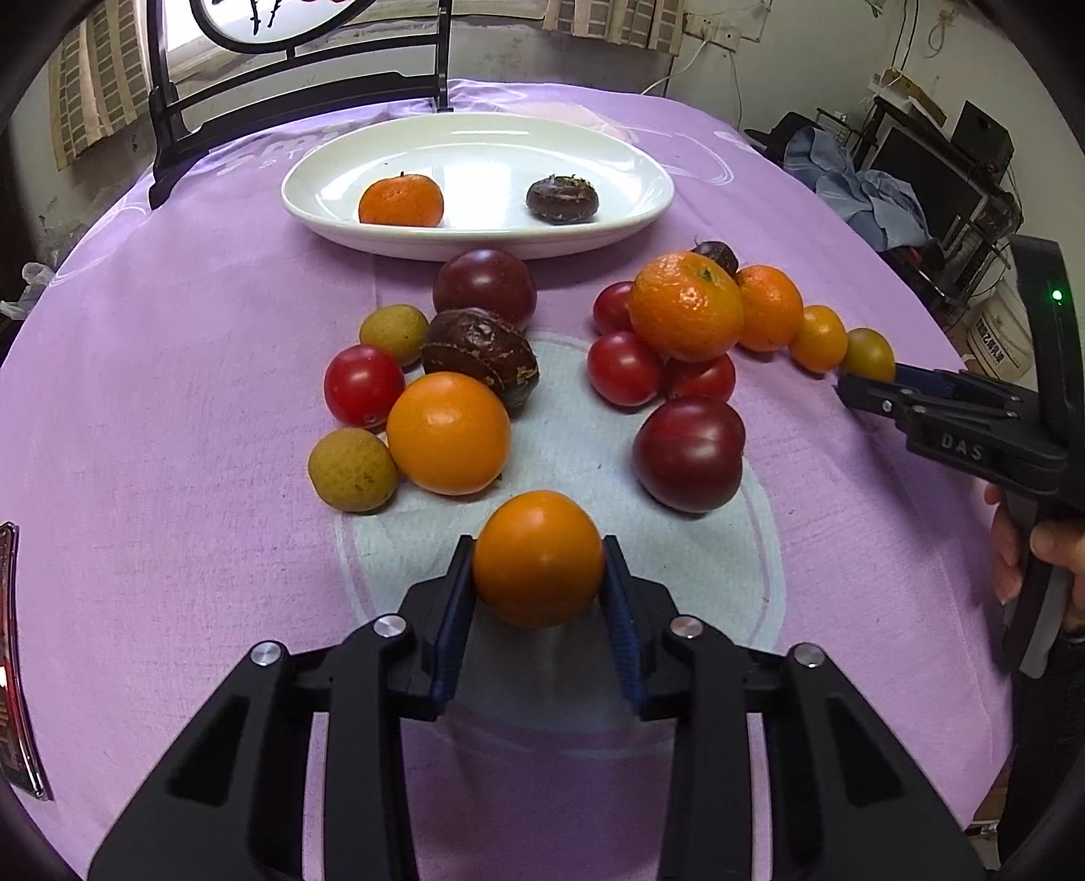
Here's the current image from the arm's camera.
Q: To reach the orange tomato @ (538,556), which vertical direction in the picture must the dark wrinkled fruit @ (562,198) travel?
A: down
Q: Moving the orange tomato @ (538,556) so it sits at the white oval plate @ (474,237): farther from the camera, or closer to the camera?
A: farther
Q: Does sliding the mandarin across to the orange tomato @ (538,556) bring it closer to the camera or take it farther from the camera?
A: closer
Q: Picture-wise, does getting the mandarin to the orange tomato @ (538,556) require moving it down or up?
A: down
